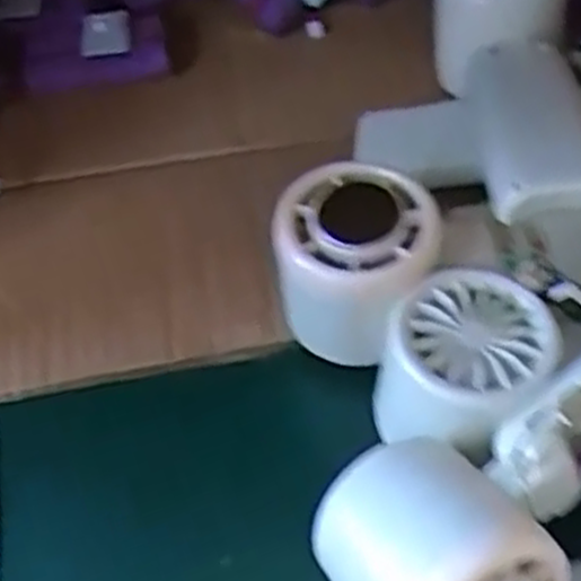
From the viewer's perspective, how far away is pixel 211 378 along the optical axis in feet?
1.15

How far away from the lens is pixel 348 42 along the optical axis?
0.43 metres

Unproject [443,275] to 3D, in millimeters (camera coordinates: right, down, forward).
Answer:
(51, -5, 298)

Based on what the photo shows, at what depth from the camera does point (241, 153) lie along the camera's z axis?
0.41m

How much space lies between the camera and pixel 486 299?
297mm

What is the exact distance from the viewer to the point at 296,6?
17.63 inches

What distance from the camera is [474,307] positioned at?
29.7cm

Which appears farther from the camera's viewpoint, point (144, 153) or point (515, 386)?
point (144, 153)

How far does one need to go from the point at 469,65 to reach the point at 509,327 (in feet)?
0.44

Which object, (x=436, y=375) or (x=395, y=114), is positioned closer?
(x=436, y=375)

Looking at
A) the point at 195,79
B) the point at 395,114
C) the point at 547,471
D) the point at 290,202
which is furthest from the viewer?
the point at 195,79

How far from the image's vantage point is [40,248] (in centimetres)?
38.2

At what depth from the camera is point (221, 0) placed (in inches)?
17.56

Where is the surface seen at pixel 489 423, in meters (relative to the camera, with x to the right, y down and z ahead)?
(0.060, 0.040, 0.270)

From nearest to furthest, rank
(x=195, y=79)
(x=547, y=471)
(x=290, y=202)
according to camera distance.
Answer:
(x=547, y=471)
(x=290, y=202)
(x=195, y=79)

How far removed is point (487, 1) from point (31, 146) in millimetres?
210

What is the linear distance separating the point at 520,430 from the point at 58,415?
176 millimetres

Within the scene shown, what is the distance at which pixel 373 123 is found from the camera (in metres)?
0.39

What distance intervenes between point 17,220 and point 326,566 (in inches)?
8.13

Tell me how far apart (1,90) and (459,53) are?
0.681 feet

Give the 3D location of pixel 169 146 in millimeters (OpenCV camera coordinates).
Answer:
(-53, -64, 400)

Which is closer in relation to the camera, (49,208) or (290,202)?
(290,202)
